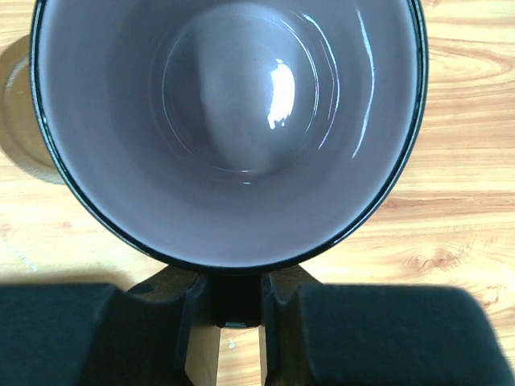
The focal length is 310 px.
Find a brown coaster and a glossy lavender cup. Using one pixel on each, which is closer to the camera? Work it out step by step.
Brown coaster: pixel (22, 142), depth ≈ 22.3 cm
Glossy lavender cup: pixel (231, 134), depth ≈ 13.7 cm
Comparison: 13.7 < 22.3
Closer: glossy lavender cup
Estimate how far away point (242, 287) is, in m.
0.103
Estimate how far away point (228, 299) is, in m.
0.104
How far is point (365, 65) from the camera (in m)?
0.089
